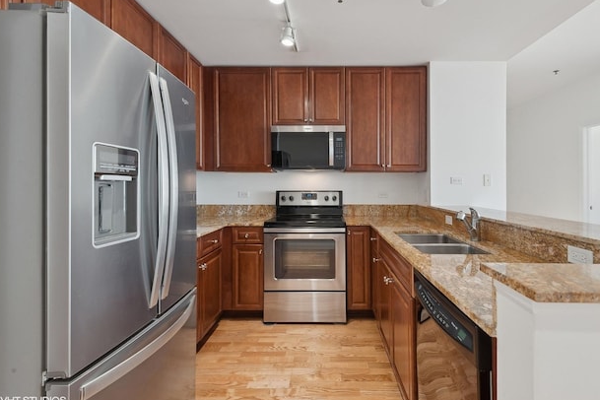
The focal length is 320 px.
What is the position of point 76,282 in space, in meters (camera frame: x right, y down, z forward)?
(-0.59, 0.22, 0.85)

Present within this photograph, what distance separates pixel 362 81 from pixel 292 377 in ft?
8.85

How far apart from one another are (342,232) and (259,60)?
5.98 feet

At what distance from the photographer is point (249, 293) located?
9.95 ft

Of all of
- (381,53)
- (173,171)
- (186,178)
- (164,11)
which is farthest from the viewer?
(381,53)

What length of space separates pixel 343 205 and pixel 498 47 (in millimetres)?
2026

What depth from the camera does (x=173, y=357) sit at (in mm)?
1315

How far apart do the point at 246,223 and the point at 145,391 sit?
6.68 ft

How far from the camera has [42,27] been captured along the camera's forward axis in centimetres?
83

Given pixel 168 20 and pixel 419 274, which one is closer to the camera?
pixel 419 274

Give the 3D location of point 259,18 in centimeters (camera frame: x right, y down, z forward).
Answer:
(-29, -129, 226)

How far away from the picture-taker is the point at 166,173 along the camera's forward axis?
120 centimetres

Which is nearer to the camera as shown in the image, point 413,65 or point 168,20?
point 168,20

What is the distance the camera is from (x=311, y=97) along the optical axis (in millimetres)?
3225

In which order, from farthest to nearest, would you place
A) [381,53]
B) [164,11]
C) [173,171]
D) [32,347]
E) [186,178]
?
[381,53] → [164,11] → [186,178] → [173,171] → [32,347]

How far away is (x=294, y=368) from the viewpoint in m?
2.22

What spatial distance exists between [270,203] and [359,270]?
4.10 feet

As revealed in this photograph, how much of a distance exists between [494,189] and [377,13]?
6.70ft

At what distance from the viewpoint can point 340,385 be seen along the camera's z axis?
2027mm

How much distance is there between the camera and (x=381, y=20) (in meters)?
2.29

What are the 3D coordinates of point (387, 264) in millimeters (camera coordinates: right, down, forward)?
(621, 457, 2270)

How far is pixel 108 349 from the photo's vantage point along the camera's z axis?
3.18 ft
